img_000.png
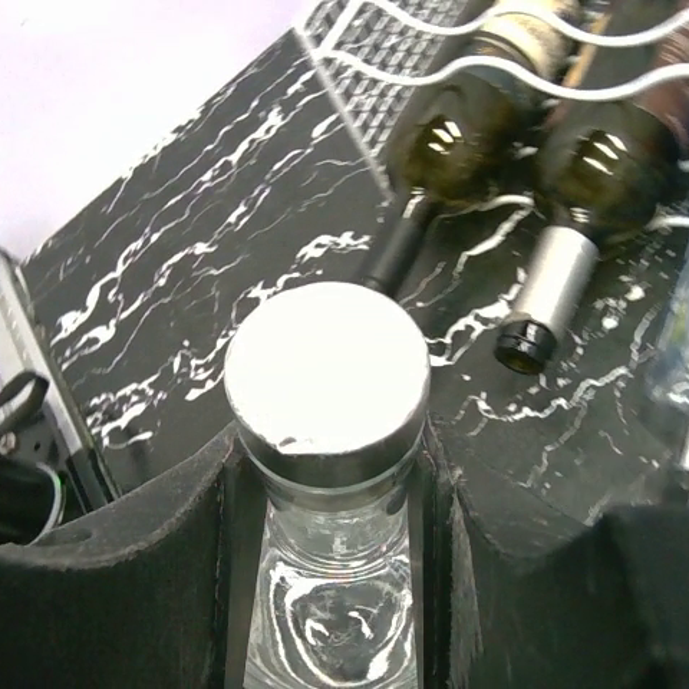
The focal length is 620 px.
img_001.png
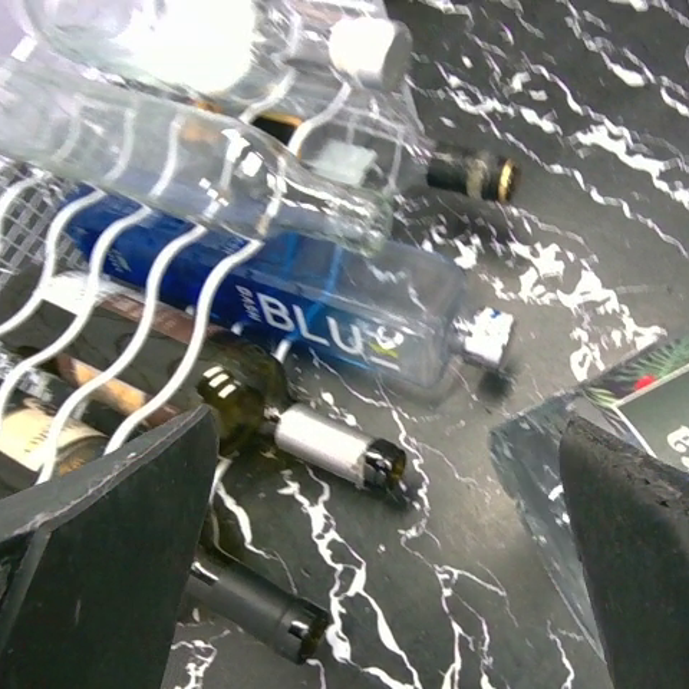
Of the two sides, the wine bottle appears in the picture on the left.
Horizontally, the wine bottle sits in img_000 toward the right.
